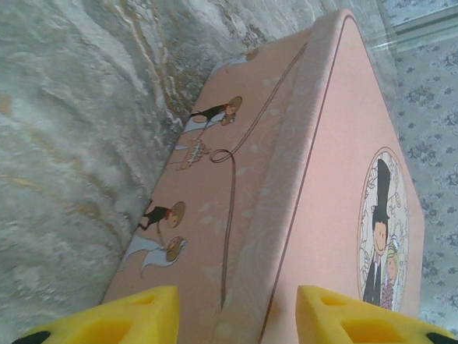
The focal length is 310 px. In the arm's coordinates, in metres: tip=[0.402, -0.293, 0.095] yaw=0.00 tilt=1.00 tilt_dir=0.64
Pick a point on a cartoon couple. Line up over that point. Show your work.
Cartoon couple: pixel (378, 296)
Where the gripper would land: (237, 302)
Offset right in the picture ~ 0.118 m
Offset up in the picture ~ -0.022 m
Picture right, in the arm's axes = (cos(yaw), sin(yaw)) = (cos(0.00), sin(0.00)) = (1.000, 0.000)
Picture up, in the arm's axes = (-sin(yaw), cos(yaw)) = (0.000, 1.000)
Move = offset right * picture right + offset up * picture up = 0.118 * (1.000, 0.000) + (-0.022) * (0.000, 1.000) = (0.118, -0.022) m
Target = tip + move = (0.402, -0.293) + (0.118, -0.022) = (0.520, -0.315) m
Length of the move = sqrt(0.118**2 + (-0.022)**2) = 0.120 m
Lined up already (within 0.02 m)? 0.120 >= 0.02, so no
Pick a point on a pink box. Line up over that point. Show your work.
Pink box: pixel (285, 165)
Where the gripper would land: (237, 302)
Offset right in the picture ~ 0.023 m
Offset up in the picture ~ 0.044 m
Picture right, in the arm's axes = (cos(yaw), sin(yaw)) = (cos(0.00), sin(0.00)) = (1.000, 0.000)
Picture up, in the arm's axes = (-sin(yaw), cos(yaw)) = (0.000, 1.000)
Move = offset right * picture right + offset up * picture up = 0.023 * (1.000, 0.000) + 0.044 * (0.000, 1.000) = (0.023, 0.044) m
Target = tip + move = (0.402, -0.293) + (0.023, 0.044) = (0.425, -0.249) m
Length of the move = sqrt(0.023**2 + 0.044**2) = 0.050 m
Lined up already (within 0.02 m)? 0.050 >= 0.02, so no
